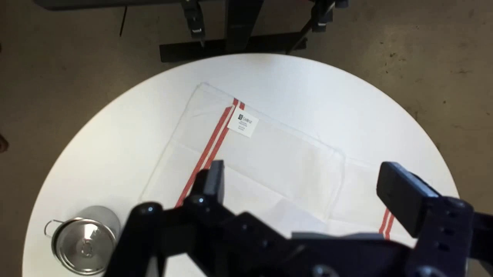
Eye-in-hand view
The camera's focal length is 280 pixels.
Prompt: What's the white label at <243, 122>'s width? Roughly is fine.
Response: Approx. 5 centimeters

